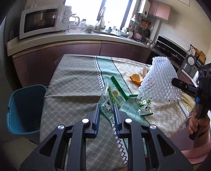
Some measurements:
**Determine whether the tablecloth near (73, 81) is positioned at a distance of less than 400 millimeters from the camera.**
yes

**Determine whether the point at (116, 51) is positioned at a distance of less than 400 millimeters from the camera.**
no

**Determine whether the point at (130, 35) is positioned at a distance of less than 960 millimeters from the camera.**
no

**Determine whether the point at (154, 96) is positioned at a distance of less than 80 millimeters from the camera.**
no

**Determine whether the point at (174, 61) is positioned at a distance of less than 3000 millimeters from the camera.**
yes

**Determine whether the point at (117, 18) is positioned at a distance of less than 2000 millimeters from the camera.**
yes

